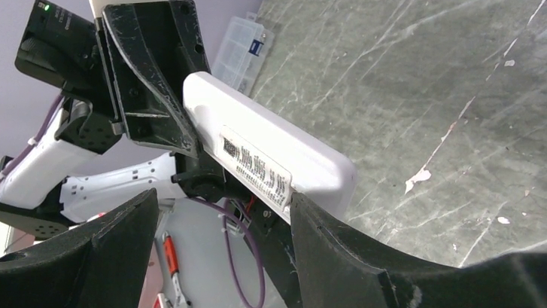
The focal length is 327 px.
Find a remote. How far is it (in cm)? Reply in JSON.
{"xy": [272, 154], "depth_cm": 16.0}
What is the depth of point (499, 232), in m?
0.276
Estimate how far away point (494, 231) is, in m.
0.279
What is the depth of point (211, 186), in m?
0.496
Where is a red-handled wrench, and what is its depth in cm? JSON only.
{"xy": [178, 280], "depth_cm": 74.7}
